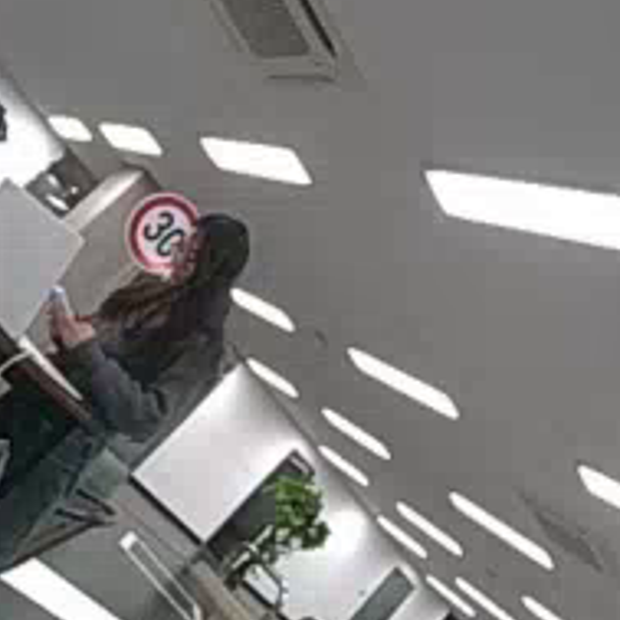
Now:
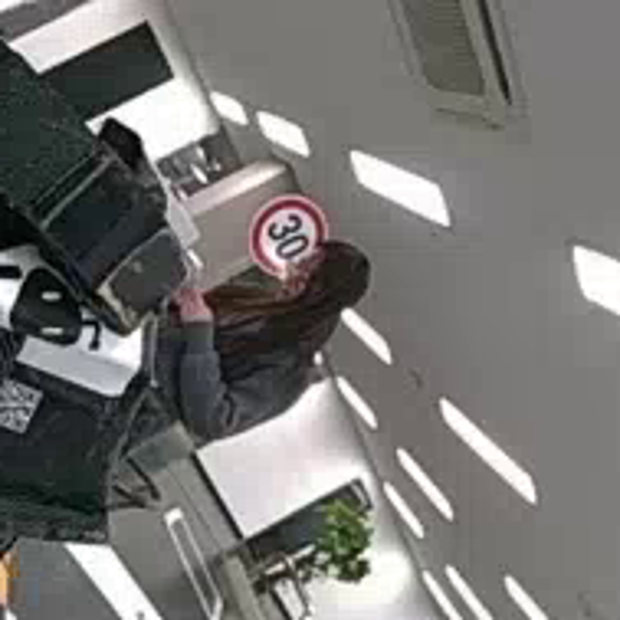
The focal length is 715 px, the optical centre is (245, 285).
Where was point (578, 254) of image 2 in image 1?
[433, 177]
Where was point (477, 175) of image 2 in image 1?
[323, 130]
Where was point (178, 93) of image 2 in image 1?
[14, 129]
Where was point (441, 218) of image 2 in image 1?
[300, 178]
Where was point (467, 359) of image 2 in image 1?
[361, 304]
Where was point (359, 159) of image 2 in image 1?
[210, 144]
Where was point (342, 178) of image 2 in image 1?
[200, 166]
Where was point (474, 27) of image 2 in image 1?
out of view
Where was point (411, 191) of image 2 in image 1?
[267, 162]
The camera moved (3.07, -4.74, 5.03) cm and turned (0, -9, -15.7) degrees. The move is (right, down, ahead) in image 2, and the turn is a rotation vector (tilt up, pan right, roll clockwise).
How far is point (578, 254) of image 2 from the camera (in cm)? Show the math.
In image 1: (433, 177)
Lens distortion: small
Corrected for the turn = (433, 177) rotated by (0, 9, 15.7) degrees = (582, 245)
Parallax in y = 245 − 254 = -9 px, too small to triangulate
Estimated depth ≈ 310.6 cm
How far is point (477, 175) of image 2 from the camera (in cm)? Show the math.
In image 1: (323, 130)
Lens distortion: small
Corrected for the turn = (323, 130) rotated by (0, 9, 15.7) degrees = (479, 168)
Parallax in y = 168 − 175 = -7 px, too small to triangulate
Estimated depth ≈ 373.0 cm
